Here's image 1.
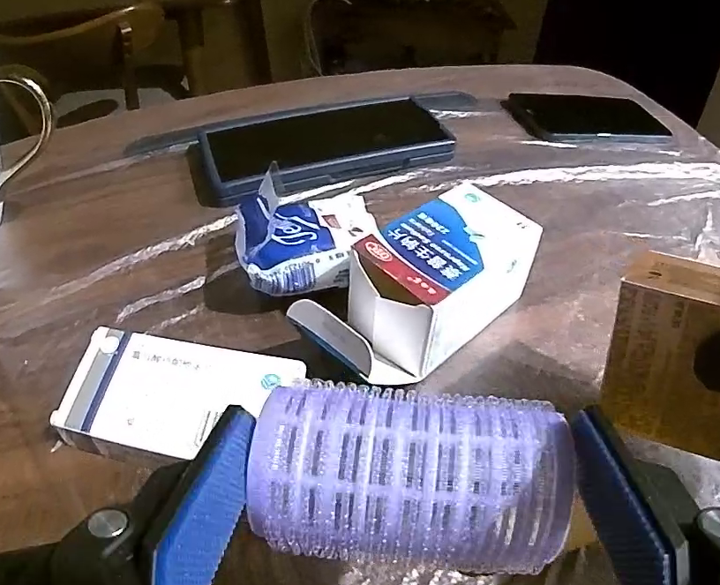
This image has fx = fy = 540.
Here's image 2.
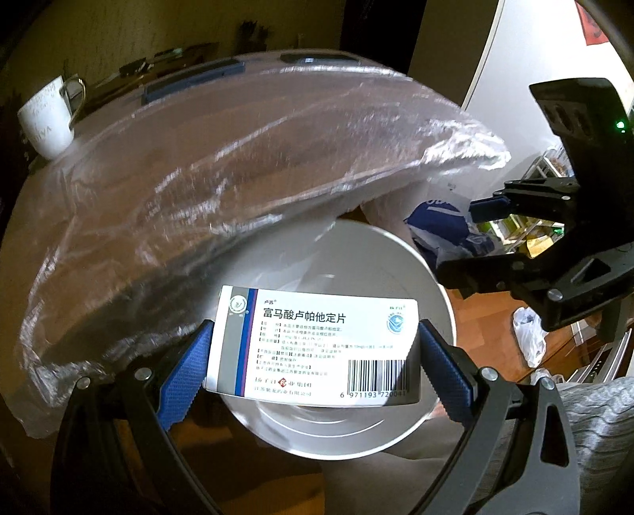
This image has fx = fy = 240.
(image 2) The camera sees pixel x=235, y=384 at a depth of 10 cm.
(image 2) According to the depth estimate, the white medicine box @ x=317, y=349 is 11 cm from the camera.
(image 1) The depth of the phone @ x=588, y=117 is 39 cm.
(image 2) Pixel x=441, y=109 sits 26 cm from the camera.
